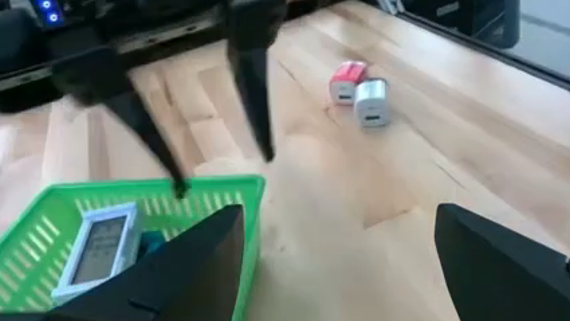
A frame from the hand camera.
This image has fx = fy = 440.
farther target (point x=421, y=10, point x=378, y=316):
point x=421, y=10
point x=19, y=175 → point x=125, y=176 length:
11.8 centimeters
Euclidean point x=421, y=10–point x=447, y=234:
67.3 centimeters
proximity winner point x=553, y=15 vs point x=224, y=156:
point x=224, y=156
